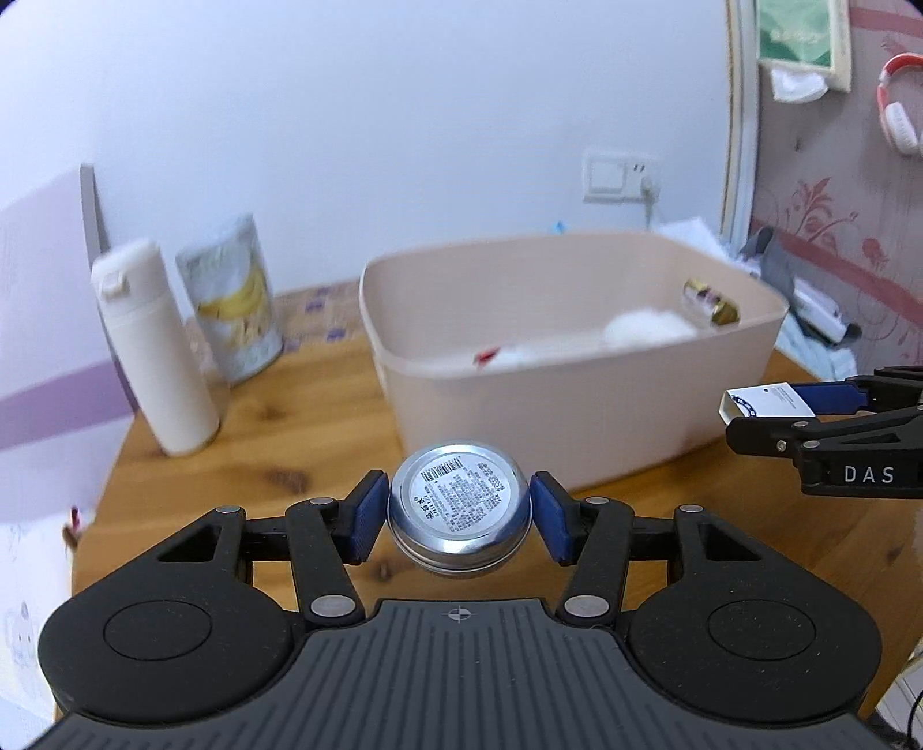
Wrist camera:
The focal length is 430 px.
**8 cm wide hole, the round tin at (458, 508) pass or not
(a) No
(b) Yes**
(b) Yes

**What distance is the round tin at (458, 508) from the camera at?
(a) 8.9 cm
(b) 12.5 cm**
(b) 12.5 cm

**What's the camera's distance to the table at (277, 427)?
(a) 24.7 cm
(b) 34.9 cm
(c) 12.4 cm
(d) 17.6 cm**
(b) 34.9 cm

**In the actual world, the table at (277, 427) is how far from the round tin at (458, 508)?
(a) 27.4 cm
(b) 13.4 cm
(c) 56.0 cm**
(a) 27.4 cm

